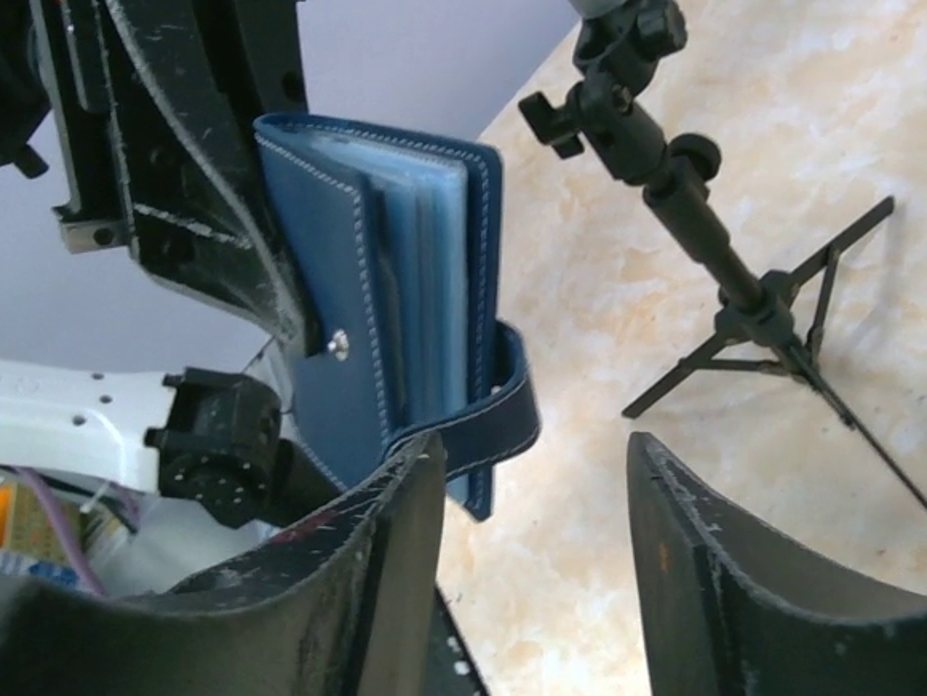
Query: Looking at this photo, which side of the wallet at (382,192) holds the small tripod at (632,37), right or left?
Result: right
Query: For which would a laser rangefinder at the camera measure a shorter light flight time: the wallet at (382,192) or the small tripod at (632,37)?
Result: the wallet
Query: Tallying items from right to left across the image, does the wallet at (382,192) get tallied before the small tripod at (632,37)?
Result: no
Query: Rejecting the object shown lower in the frame, which of the wallet at (382,192) or the small tripod at (632,37) would be chosen?
Result: the small tripod
Query: If this photo were flipped upside down, would the small tripod at (632,37) appear above the wallet at (382,192)?
Result: no
